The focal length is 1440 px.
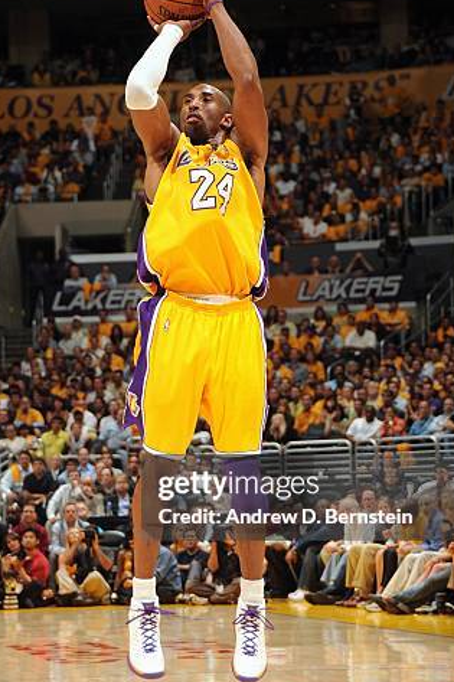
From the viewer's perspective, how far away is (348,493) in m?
14.8

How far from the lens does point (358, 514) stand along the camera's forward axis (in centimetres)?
1378

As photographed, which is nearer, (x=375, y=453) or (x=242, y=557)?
(x=242, y=557)

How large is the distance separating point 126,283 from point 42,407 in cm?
465

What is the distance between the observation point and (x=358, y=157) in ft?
88.3

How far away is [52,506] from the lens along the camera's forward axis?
50.3ft

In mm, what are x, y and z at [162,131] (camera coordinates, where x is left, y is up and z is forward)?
(271, 872, 5995)

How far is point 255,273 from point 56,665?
5.13 metres

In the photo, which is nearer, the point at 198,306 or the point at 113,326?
the point at 198,306

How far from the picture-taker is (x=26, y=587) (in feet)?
49.1

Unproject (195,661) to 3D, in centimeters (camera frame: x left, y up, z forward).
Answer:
(22, -225, 1006)

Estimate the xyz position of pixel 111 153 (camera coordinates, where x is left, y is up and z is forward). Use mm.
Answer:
(2288, 3718, 28484)

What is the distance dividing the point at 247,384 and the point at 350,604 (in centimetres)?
855

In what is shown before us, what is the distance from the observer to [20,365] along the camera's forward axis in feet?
70.4

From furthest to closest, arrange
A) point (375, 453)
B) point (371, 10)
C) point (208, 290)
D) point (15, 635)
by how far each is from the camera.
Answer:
point (371, 10) > point (375, 453) > point (15, 635) > point (208, 290)

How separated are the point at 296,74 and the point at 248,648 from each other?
26.1 m

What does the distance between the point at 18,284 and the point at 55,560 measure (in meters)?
13.3

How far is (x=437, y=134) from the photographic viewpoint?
27.0 metres

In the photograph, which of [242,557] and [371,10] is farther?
[371,10]

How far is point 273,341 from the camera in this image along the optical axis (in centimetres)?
2032

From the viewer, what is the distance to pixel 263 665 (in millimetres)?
5896

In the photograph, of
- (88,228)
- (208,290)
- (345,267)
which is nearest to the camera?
(208,290)

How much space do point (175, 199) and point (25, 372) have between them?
1572 cm
